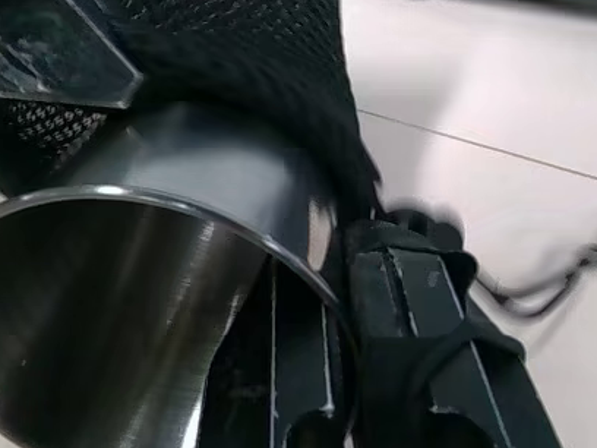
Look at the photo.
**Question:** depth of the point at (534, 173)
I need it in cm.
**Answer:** About 21.4 cm

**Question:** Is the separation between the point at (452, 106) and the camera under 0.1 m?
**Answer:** No

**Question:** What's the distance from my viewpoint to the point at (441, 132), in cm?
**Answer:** About 23.4 cm

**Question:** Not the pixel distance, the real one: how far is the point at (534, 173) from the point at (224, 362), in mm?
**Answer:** About 180 mm

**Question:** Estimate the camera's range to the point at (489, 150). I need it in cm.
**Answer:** About 22.5 cm

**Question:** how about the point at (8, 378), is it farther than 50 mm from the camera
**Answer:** Yes

